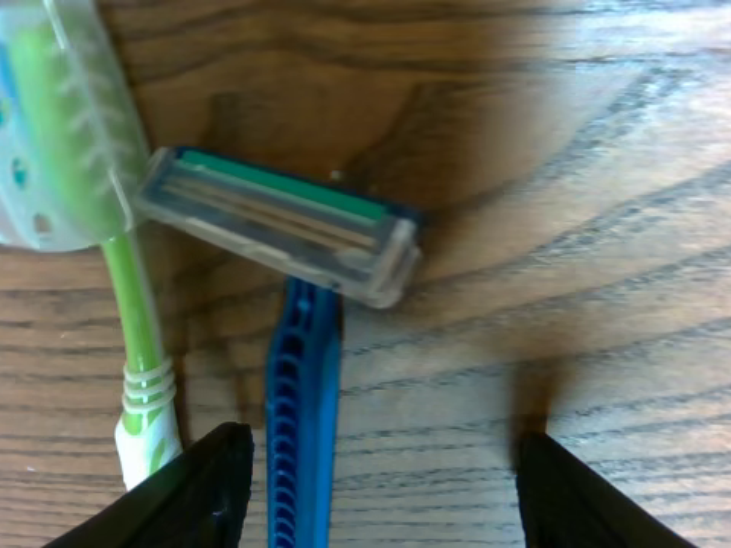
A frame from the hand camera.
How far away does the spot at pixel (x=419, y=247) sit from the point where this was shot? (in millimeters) It's 81 millimeters away.
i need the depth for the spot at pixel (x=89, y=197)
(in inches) Roughly 2.9 inches from the viewpoint.
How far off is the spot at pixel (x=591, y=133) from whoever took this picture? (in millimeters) It's about 69 millimeters away.
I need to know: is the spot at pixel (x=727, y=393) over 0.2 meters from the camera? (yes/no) No.
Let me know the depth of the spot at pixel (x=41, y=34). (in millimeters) 65 millimeters or so.
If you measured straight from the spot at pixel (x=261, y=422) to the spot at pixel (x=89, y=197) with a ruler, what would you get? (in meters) roughly 0.055 meters
